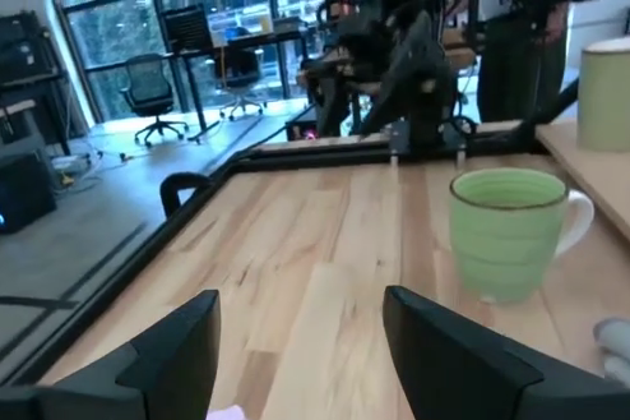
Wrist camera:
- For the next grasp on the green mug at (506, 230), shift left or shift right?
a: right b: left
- a
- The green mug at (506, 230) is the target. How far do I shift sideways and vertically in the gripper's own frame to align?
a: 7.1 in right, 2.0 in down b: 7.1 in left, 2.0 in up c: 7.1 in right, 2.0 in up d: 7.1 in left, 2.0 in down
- a
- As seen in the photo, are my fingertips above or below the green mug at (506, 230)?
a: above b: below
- b
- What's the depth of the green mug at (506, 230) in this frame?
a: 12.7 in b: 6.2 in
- a
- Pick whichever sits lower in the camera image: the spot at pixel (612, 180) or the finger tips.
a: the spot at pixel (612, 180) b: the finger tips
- b
